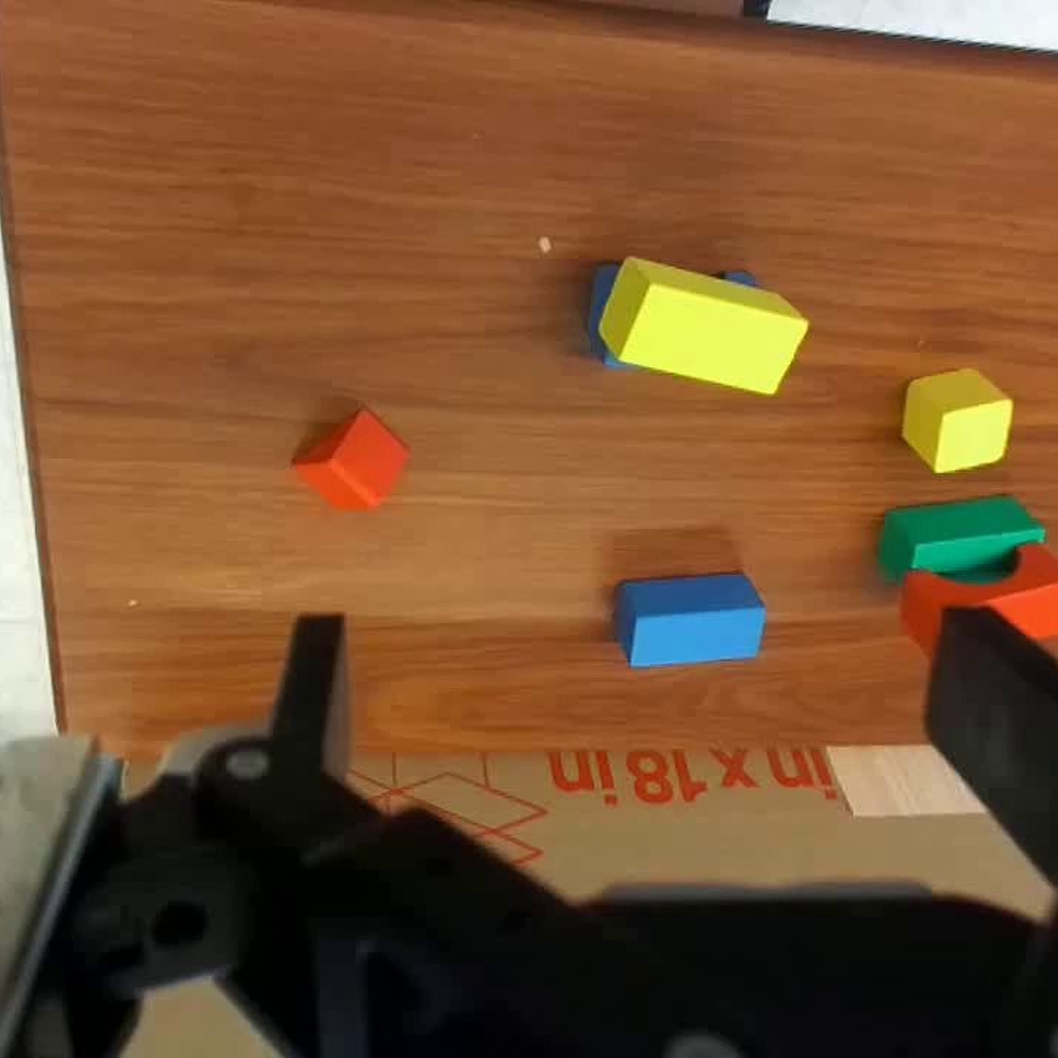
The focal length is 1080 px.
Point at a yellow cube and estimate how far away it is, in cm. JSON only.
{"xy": [706, 328], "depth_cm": 36.7}
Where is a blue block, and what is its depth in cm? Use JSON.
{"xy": [686, 619], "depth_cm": 49.4}
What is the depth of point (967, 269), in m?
0.434
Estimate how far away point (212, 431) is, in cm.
43.3
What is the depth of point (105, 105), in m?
0.360
